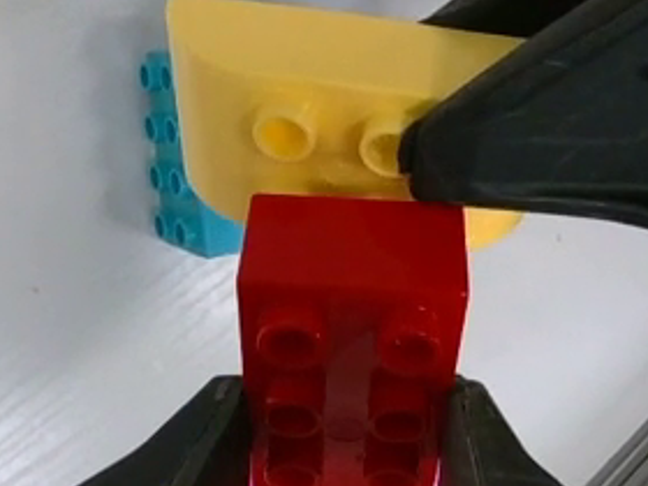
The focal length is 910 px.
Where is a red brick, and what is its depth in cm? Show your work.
Pixel: (352, 318)
Opposite edges: (244, 366), (454, 377)
Size in pixels = sqrt((454 - 244)^2 + (377 - 366)^2) = 210 px
Actual size: about 3.0 cm
Distance from the camera = focal length * actual size / size in pixels = 910 * 3.0 / 210 = 13.0 cm
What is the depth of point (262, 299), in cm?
12.4
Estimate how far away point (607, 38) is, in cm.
11.6
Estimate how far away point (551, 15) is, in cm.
14.2
